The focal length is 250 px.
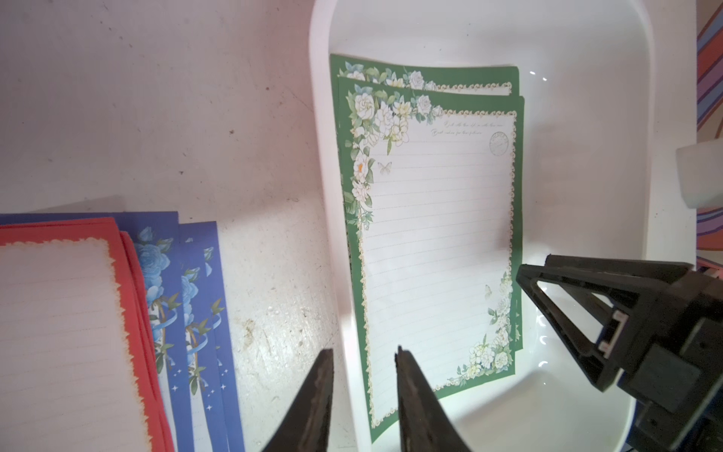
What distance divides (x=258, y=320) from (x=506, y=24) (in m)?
0.26

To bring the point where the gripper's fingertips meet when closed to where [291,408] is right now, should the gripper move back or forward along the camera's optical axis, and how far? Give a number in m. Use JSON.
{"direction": "back", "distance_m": 0.029}

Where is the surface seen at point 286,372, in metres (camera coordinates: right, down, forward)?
(-0.056, 0.102, 0.184)

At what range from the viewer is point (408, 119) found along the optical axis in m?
0.19

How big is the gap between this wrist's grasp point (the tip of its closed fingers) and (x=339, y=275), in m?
0.04

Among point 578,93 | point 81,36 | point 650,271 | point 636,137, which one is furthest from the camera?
point 578,93

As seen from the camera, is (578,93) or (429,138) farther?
(578,93)

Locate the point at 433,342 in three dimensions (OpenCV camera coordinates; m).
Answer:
(0.063, 0.099, 0.223)

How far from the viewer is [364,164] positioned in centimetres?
18.5

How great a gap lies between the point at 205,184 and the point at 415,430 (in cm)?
15.8

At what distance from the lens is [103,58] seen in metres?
0.13

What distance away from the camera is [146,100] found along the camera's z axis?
0.460 ft

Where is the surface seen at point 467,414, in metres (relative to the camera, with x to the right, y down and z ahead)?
(0.102, 0.175, 0.244)

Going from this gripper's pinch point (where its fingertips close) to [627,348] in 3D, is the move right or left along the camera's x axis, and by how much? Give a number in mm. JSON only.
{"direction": "right", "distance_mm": 154}

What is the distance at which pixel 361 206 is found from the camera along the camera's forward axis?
187mm

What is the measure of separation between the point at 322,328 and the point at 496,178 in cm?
19.1

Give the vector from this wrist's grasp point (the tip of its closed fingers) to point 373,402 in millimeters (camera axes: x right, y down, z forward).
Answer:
(9, 88, 113)

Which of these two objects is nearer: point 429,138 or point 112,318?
point 112,318

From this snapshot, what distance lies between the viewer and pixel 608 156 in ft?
0.70

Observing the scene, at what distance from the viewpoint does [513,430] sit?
233mm

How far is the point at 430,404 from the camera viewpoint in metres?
0.07

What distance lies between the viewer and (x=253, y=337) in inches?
6.82

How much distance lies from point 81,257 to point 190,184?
0.06 m

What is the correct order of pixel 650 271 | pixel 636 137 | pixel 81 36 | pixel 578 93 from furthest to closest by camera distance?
pixel 578 93
pixel 636 137
pixel 650 271
pixel 81 36

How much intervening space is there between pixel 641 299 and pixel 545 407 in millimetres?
164

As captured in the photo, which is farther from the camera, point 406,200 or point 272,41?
point 406,200

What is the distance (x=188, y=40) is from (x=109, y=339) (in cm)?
16.4
